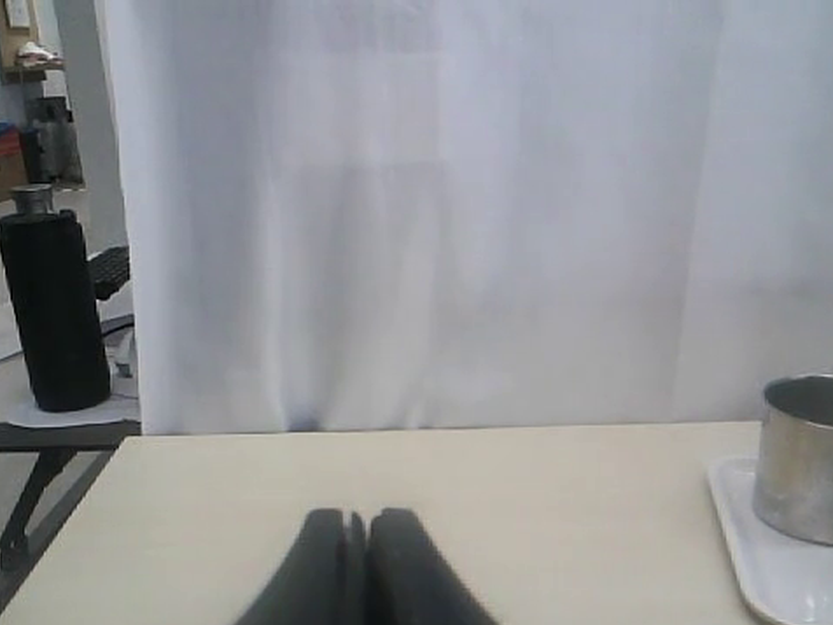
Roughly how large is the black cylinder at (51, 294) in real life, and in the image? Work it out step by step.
True span ≈ 17.7 cm
Edge pixels: (36, 214), (74, 408)
Apparent span = √((74 - 36)² + (408 - 214)²) = 198 px
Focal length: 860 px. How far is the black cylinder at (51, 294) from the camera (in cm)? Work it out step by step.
Distance = focal length × true span / apparent span = 860 × 17.7 / 198 = 76.9 cm
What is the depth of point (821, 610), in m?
0.47
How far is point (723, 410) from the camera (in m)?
0.70
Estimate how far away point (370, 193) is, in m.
0.64
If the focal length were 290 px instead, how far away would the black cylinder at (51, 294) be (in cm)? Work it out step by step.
Distance = focal length × true span / apparent span = 290 × 17.7 / 198 = 25.9 cm
